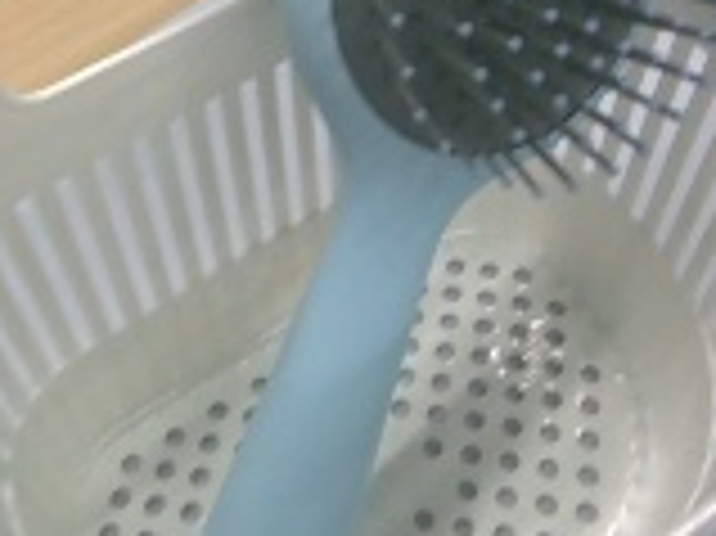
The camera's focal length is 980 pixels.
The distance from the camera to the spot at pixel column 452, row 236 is 0.265 m.
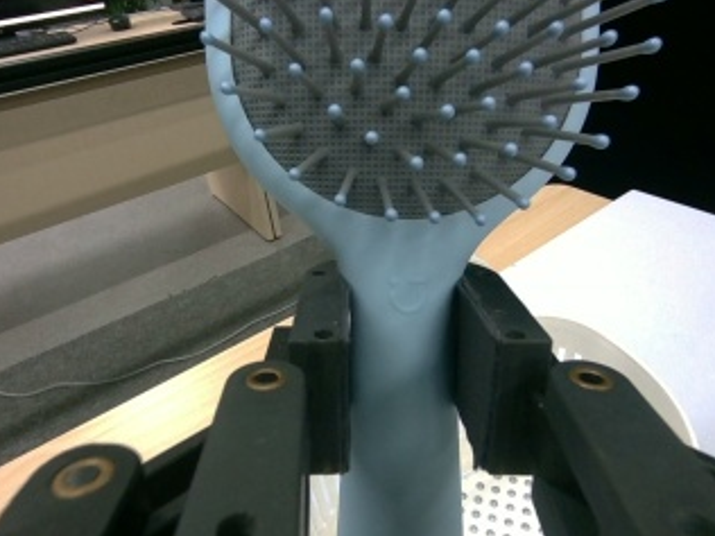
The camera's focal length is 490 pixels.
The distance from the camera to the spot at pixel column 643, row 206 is 0.503 m.
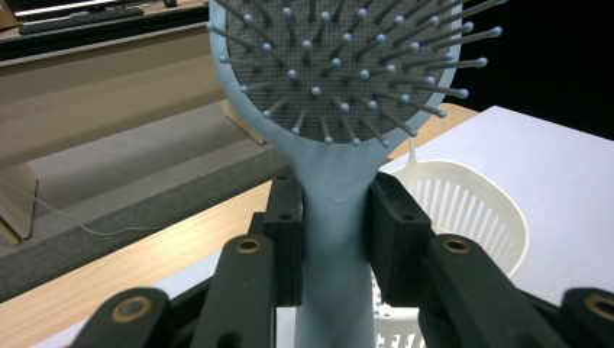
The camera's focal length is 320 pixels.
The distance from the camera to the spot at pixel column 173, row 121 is 2.183 m.
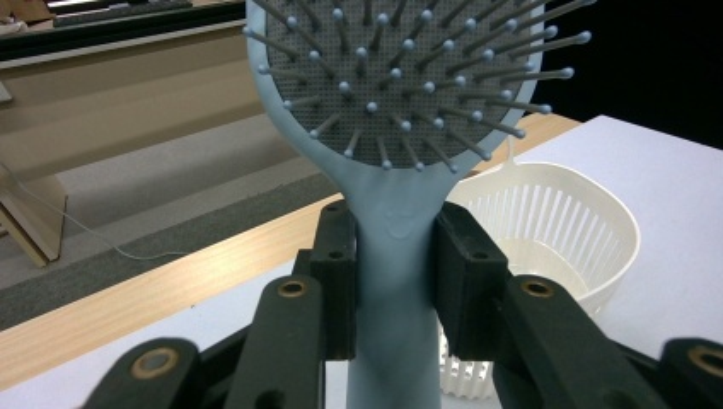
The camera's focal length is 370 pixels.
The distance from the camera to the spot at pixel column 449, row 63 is 0.080 m.
